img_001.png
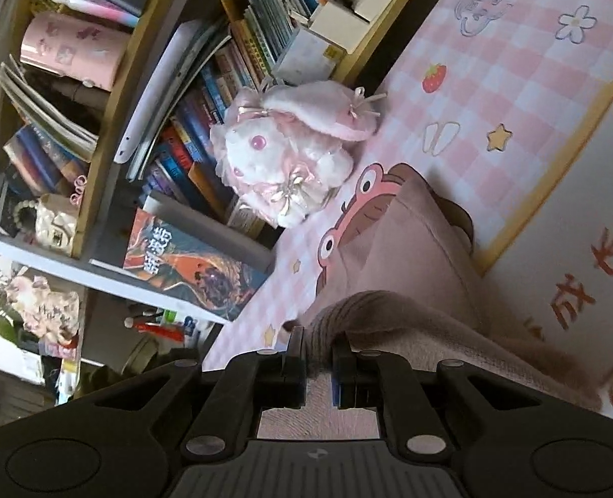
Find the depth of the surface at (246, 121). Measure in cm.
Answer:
43.2 centimetres.
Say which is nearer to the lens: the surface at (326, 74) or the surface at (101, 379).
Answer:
The surface at (326, 74).
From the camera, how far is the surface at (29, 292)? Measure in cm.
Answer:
62.6 centimetres.
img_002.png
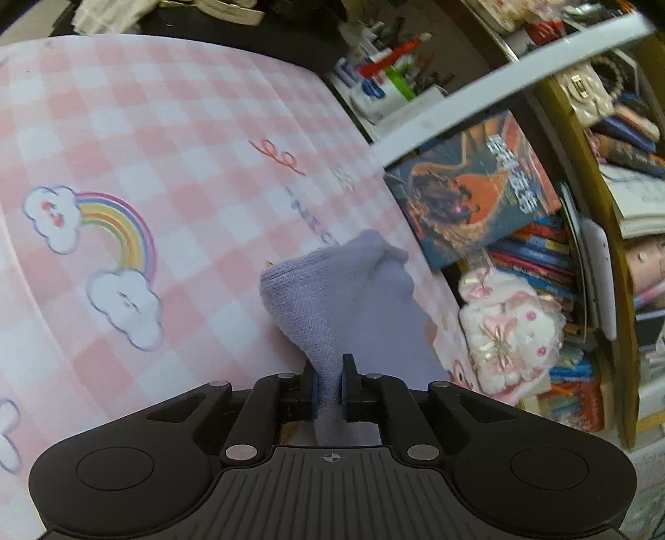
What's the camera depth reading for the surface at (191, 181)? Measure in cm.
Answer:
17.6 centimetres.
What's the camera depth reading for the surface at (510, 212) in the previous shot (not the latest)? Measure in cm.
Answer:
23.8 centimetres.
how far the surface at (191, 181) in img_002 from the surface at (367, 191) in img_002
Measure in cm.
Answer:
25.0 centimetres.
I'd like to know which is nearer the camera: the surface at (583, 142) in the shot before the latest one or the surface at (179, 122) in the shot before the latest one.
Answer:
The surface at (583, 142) in the shot before the latest one.
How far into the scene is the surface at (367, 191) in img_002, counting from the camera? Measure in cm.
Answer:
38.1 centimetres.
